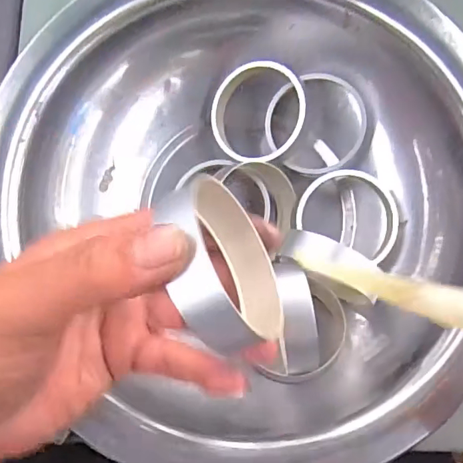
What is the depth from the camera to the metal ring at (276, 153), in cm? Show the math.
Edges: (259, 60), (259, 161)
Actual size across the line of sight ≈ 6.6 cm
Size in the image = 161 − 60 = 101 px
Focal length ≈ 490 px
Distance from the camera = focal length × actual size / size in the image = 490 × 6.6 / 101 = 32.0 cm
